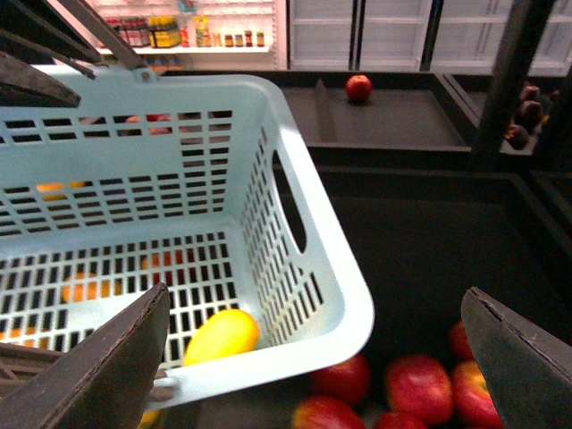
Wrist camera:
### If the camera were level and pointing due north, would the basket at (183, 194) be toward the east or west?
west

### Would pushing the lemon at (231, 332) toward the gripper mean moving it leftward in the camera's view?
no

